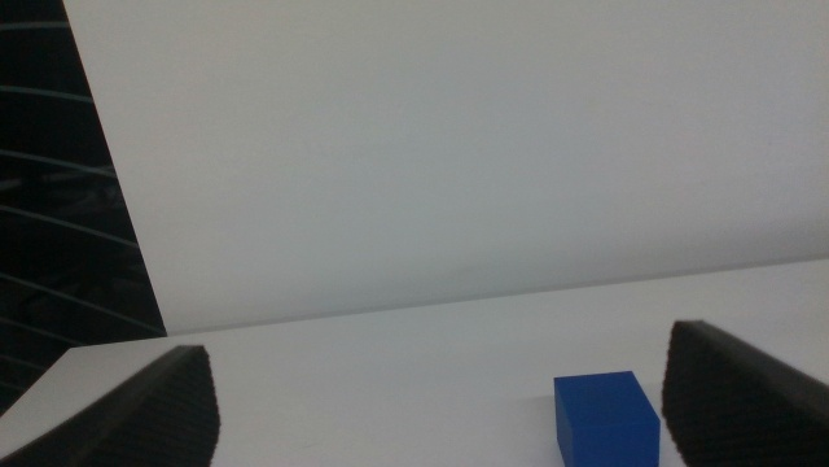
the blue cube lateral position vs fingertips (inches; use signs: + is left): -4.1
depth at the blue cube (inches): 13.1
